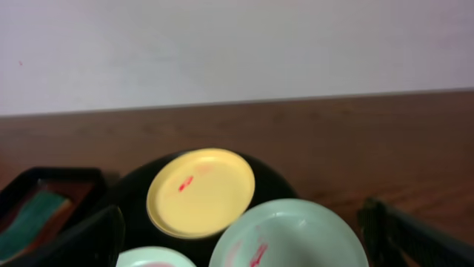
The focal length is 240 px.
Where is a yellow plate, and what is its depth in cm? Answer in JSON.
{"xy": [201, 189], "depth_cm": 42.8}
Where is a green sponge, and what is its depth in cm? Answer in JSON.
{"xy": [40, 208], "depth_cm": 41.0}
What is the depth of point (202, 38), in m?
0.571
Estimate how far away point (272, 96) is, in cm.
64.3
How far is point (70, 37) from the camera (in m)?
0.601
